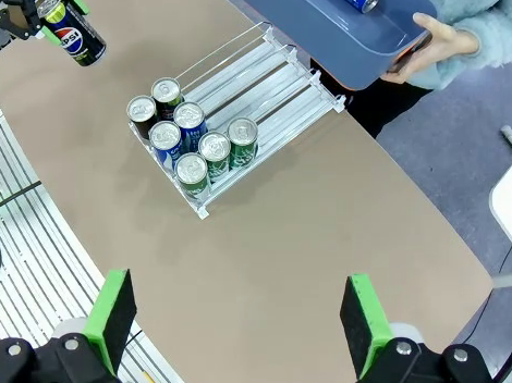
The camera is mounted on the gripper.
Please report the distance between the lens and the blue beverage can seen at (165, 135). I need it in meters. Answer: 0.634 m
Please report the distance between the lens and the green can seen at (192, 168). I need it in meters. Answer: 0.618 m
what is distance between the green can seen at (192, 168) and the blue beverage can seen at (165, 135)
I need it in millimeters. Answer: 73 mm
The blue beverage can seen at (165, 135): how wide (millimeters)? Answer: 47 mm
